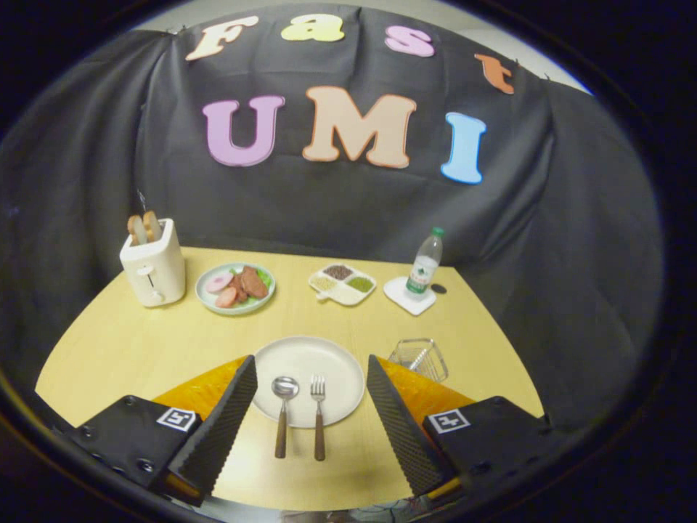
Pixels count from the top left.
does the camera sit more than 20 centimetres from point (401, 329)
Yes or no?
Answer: Yes
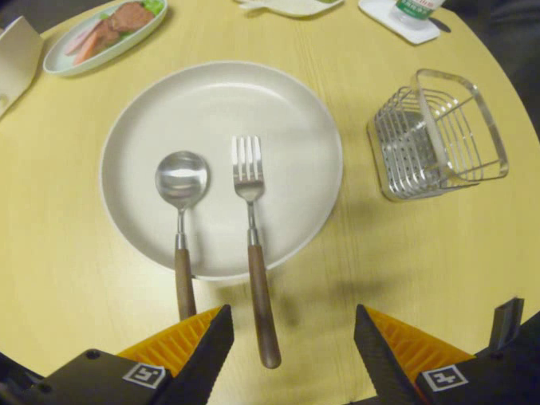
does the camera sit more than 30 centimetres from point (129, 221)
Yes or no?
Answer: No
